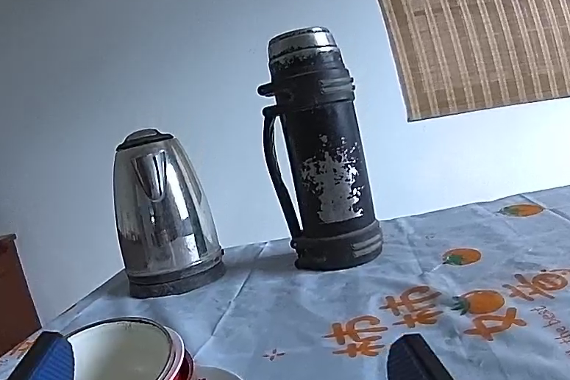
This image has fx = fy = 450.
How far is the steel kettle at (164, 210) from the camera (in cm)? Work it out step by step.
Real size: about 14.7 cm
Edges: (116, 221), (207, 201)
Size in pixels = sqrt((207 - 116)^2 + (221 - 201)^2) = 93 px
Depth = focal length * real size / size in pixels = 450 * 14.7 / 93 = 71.1 cm
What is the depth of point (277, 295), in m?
0.568
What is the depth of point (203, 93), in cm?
196.9
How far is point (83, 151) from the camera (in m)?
2.201
